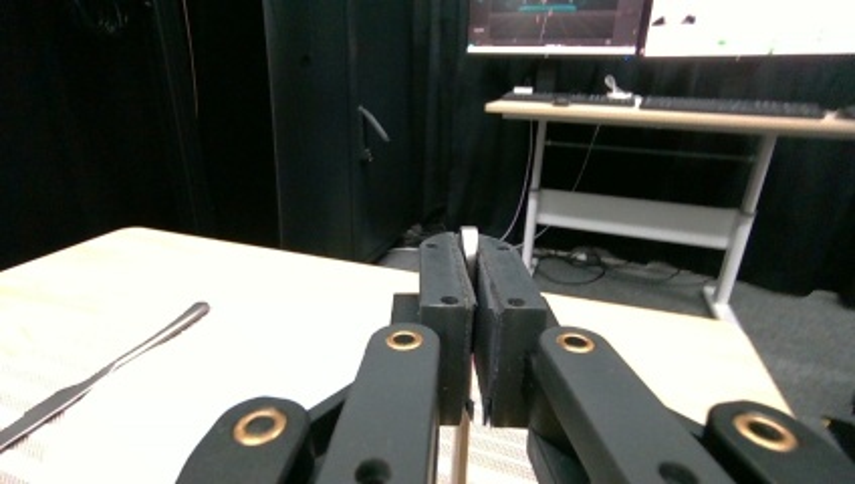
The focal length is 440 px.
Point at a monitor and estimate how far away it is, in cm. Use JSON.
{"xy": [527, 27], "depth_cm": 157.8}
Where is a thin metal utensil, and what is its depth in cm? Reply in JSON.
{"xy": [57, 402], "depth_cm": 32.0}
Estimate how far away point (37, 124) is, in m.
1.119
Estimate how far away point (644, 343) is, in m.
0.393
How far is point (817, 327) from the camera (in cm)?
151.7
